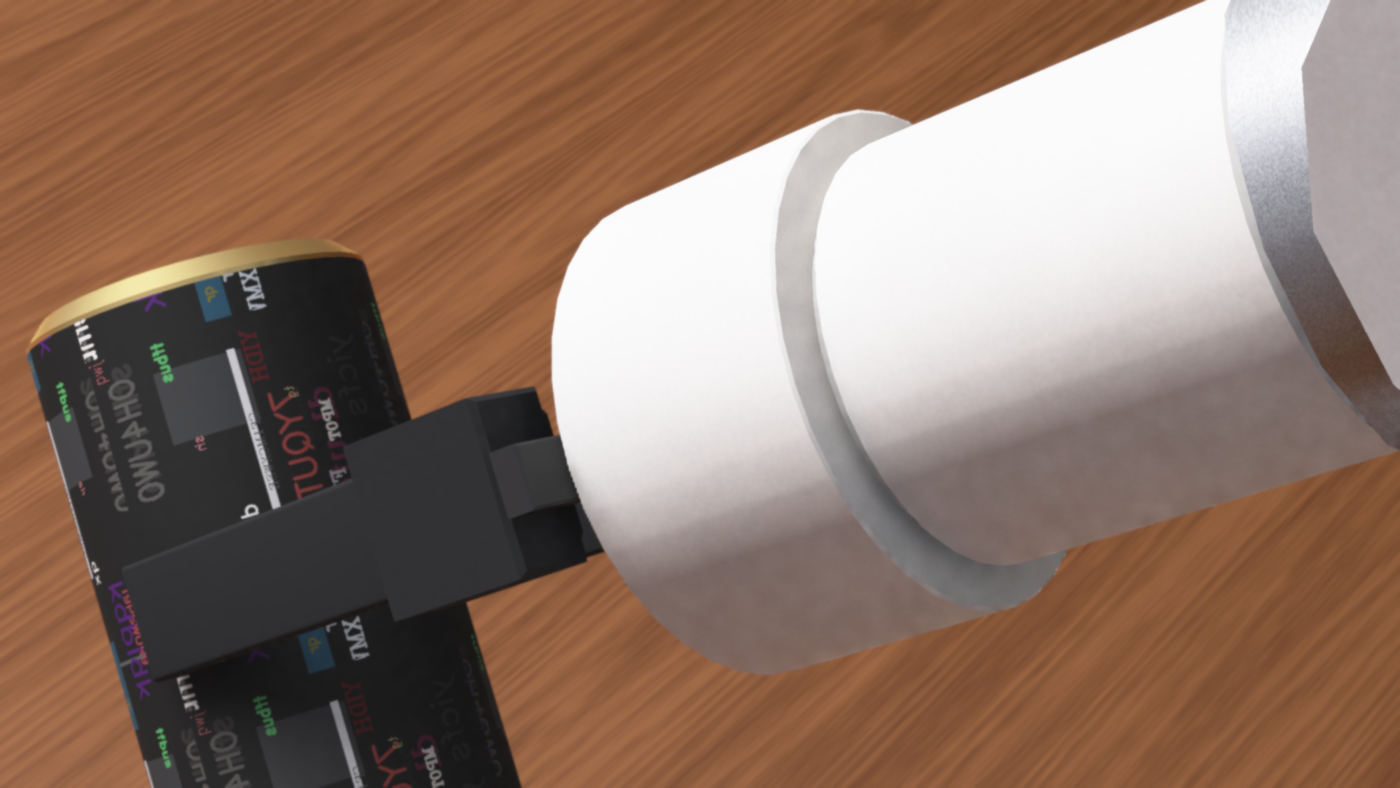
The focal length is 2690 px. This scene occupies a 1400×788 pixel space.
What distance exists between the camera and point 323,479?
0.484 meters

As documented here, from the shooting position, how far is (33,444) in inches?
42.09

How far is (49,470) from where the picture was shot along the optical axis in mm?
1056

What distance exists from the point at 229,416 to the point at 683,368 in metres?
0.116

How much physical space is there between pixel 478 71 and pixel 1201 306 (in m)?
0.959

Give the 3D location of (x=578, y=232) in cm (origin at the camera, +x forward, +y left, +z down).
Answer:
(118.1, 5.3, -7.1)

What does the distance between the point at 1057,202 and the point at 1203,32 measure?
30 mm

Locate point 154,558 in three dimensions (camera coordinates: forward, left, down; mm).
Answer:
(472, 96, 29)

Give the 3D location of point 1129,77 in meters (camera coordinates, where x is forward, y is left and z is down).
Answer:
(0.370, -0.059, -0.043)

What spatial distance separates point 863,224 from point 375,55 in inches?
36.93

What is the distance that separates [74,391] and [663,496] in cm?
13.8

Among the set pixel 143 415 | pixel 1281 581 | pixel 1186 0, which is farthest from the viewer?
pixel 1186 0

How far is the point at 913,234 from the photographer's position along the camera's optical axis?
0.384m

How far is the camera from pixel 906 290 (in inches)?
15.06

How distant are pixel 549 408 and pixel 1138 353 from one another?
0.729 meters

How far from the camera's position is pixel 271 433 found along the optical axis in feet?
1.581

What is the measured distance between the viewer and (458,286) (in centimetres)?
115.0

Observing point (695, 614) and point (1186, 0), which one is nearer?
point (695, 614)

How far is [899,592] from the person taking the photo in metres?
0.401

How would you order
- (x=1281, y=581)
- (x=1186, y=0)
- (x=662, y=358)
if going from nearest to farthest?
(x=662, y=358)
(x=1281, y=581)
(x=1186, y=0)

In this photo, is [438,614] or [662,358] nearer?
[662,358]

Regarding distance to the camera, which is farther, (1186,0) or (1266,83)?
(1186,0)

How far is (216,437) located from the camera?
480mm
